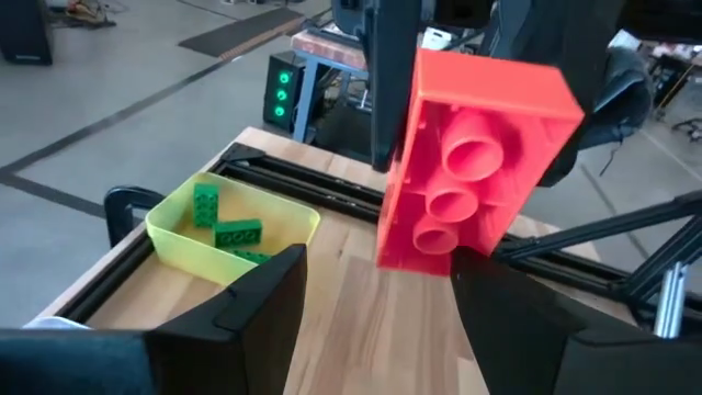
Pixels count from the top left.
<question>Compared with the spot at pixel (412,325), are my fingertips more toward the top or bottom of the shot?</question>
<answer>The fingertips are nearer the top of the shot than the spot at pixel (412,325).</answer>
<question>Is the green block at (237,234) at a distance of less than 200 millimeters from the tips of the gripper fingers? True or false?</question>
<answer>False.</answer>
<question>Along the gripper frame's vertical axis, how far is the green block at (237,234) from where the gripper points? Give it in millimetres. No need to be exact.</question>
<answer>You'd move 148 millimeters down.</answer>
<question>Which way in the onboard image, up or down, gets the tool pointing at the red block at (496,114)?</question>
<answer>Up, in its own frame.</answer>
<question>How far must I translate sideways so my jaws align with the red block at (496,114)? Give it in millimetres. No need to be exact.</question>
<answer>Roughly 22 millimeters right.</answer>
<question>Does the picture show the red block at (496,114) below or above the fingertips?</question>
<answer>The red block at (496,114) appears above the fingertips in the picture.</answer>
